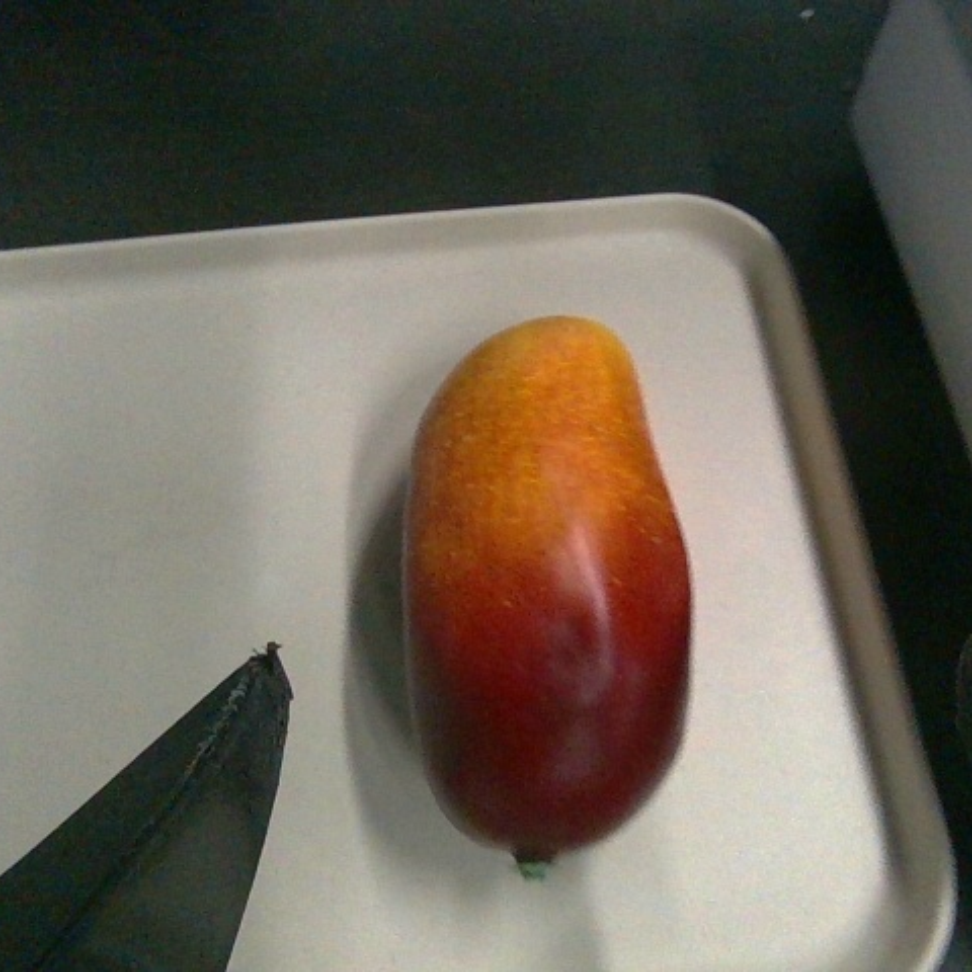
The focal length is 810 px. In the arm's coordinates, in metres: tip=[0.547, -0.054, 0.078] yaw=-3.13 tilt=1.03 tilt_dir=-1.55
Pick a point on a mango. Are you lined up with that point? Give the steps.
Mango: at (545, 588)
Where the gripper would land, going straight down: (601, 753)
Gap right in the picture ~ -0.009 m
Gap up in the picture ~ 0.026 m
Picture right, in the arm's axes = (cos(yaw), sin(yaw)) = (cos(-3.13), sin(-3.13)) = (-1.000, -0.012)
Picture up, in the arm's axes = (-sin(yaw), cos(yaw)) = (0.012, -1.000)
Move = gap right * picture right + gap up * picture up = -0.009 * (-1.000, -0.012) + 0.026 * (0.012, -1.000) = (0.009, -0.026) m
Goal = tip + move = (0.547, -0.054) + (0.009, -0.026) = (0.556, -0.080) m
Length of the move = sqrt(0.009**2 + (-0.026)**2) = 0.028 m
Lined up (within 0.02 m)? 0.028 >= 0.02, so no
